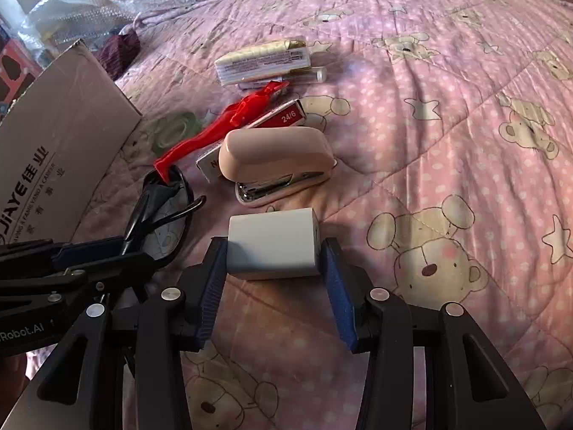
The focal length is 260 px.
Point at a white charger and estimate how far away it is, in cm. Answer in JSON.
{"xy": [273, 250], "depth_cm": 11.2}
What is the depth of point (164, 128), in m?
0.237
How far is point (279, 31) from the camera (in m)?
0.281
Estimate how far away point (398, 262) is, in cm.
10.7
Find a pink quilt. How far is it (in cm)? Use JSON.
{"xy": [466, 133], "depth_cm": 12.9}
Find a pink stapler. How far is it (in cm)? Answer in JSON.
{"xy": [275, 161], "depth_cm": 12.9}
